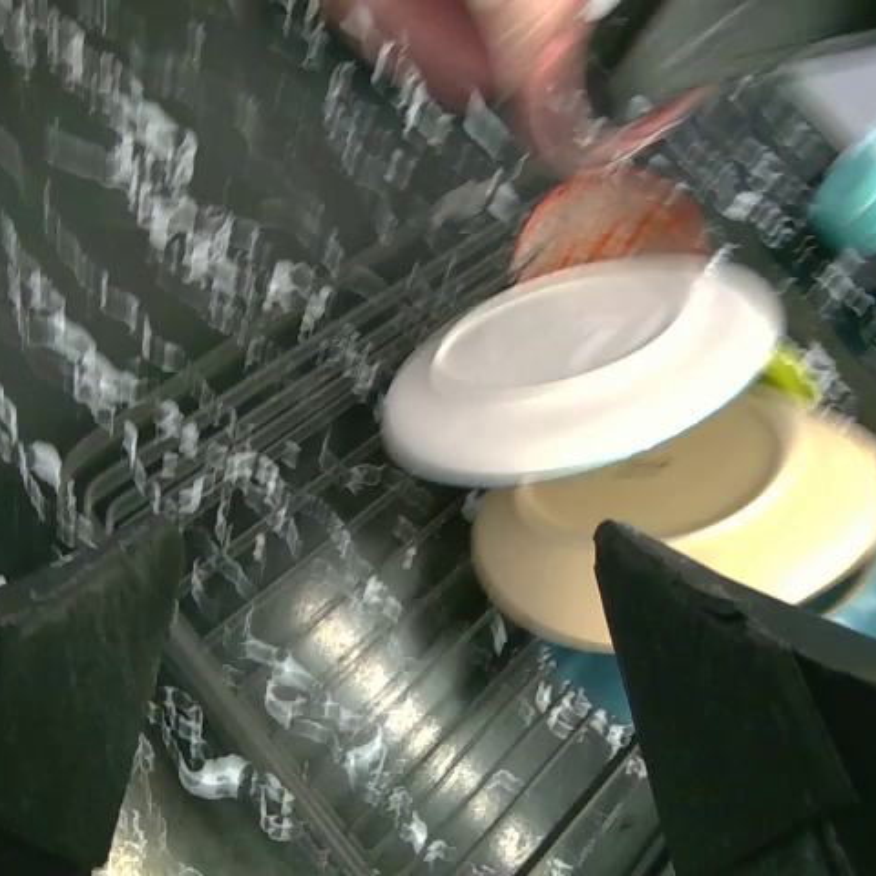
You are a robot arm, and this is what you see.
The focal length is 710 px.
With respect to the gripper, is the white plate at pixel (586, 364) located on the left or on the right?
right
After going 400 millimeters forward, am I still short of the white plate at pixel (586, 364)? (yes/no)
no
